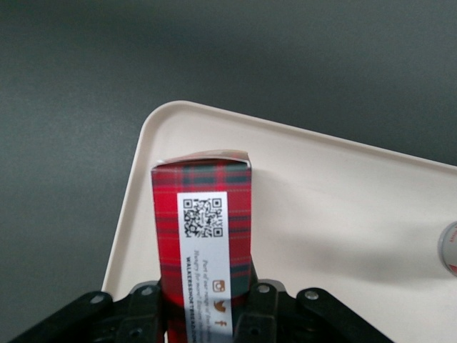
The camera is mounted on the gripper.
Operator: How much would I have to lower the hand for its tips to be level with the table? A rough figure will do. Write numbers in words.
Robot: eight centimetres
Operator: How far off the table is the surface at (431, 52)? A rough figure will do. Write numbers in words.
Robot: zero centimetres
